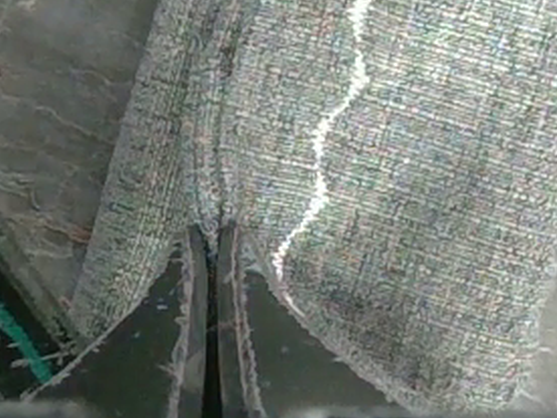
Report the point-to-point distance between pixel (293,350) and pixel (132,354). [mm] Around 17 millimeters.
If I drew a straight line from pixel (65,348) to pixel (75,229), how long would it be in mm? Around 36 millimeters.
Where along the depth axis is pixel (465,39), counting from the camera in mm? Around 163 millimeters.
Which is closer to the camera if you compare pixel (65,348) and pixel (75,229)? Pixel (65,348).
